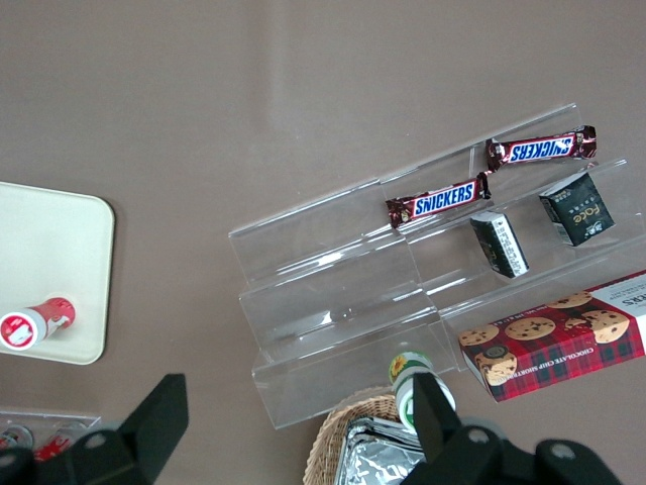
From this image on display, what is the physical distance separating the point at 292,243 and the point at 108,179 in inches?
10.79

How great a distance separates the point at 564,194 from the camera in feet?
1.545

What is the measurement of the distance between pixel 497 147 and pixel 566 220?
0.417ft

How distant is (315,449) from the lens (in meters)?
0.537

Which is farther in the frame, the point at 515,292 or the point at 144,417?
the point at 515,292

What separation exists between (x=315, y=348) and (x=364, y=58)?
1.300 ft

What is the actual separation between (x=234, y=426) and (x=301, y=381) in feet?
0.633

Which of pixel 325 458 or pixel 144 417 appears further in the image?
pixel 325 458

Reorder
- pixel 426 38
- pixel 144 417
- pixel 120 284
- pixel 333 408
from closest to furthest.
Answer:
pixel 144 417, pixel 333 408, pixel 426 38, pixel 120 284

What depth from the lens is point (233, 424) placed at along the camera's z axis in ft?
2.011

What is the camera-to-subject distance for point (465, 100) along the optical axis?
55.4cm

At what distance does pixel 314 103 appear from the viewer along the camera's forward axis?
555 millimetres

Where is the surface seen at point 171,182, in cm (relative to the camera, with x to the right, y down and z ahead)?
(-22.4, -8.1, 56.8)

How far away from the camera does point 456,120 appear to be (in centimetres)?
55.6

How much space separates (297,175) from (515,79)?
0.326m

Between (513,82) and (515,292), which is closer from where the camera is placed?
(515,292)

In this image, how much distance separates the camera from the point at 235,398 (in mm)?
608

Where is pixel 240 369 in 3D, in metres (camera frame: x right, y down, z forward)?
(-0.133, 0.195, 0.603)

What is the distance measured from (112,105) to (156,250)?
0.208 metres

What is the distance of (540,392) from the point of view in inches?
23.68

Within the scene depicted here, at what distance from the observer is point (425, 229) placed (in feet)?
1.867

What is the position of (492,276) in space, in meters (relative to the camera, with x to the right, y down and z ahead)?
(0.231, 0.052, 0.570)

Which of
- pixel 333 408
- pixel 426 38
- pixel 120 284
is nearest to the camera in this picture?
pixel 333 408
